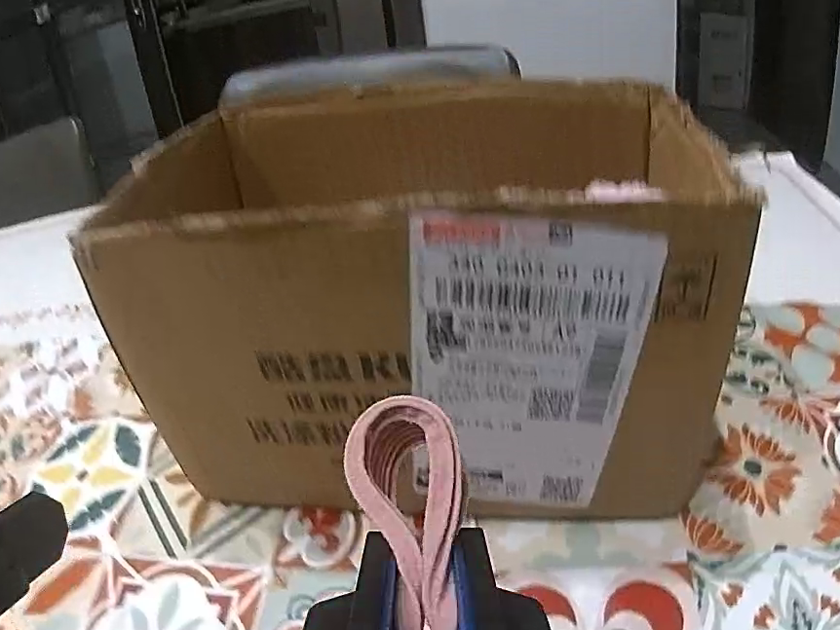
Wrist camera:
(1) How much is the width of the white label near (528, 315) in millimeters? Answer in a sentence.
Solution: That'd be about 72 mm.
(2) Could you estimate how far the white label near (528, 315) is from the camera in millimeters? Tell me briefly.
Solution: 179 mm, roughly.
